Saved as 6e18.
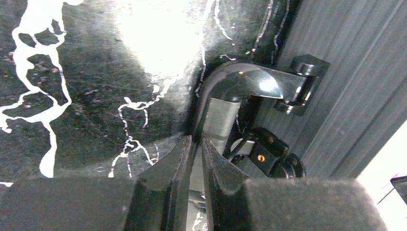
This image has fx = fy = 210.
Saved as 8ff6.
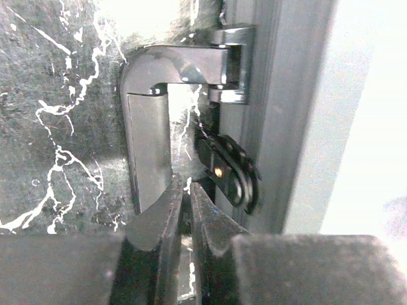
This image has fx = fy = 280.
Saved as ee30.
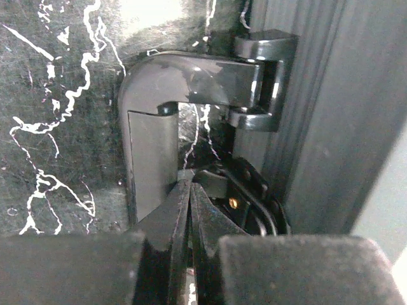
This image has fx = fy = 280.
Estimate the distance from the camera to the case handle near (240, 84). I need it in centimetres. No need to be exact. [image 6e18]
13
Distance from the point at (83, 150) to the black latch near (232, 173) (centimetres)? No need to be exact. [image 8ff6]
9
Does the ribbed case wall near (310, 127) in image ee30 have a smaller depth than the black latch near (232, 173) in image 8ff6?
Yes.
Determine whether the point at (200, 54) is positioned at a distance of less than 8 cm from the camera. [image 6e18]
No.
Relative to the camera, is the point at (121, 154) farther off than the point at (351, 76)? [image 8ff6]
Yes.
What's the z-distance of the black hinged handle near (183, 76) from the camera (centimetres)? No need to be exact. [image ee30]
11
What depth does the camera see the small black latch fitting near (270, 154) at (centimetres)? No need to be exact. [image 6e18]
16
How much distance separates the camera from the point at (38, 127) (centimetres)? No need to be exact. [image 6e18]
10
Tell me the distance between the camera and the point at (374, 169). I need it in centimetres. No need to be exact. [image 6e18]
12
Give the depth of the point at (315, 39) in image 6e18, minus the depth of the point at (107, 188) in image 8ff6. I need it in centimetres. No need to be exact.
-6
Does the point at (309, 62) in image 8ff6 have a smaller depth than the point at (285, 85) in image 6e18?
Yes.
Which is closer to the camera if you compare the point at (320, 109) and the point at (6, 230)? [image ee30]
point at (320, 109)
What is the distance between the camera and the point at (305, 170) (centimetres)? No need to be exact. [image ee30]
10
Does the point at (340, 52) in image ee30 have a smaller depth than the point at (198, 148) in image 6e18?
Yes.
